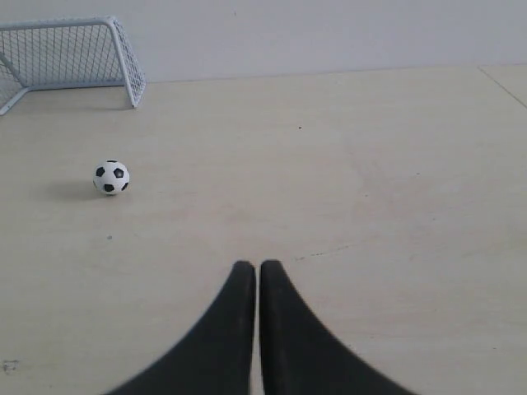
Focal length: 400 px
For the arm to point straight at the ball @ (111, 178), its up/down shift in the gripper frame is 2.7in down.
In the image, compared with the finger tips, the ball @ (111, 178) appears higher.
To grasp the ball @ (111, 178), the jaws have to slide left.
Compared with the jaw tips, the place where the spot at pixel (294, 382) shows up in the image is lower.
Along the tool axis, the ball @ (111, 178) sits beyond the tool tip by 11.3in.
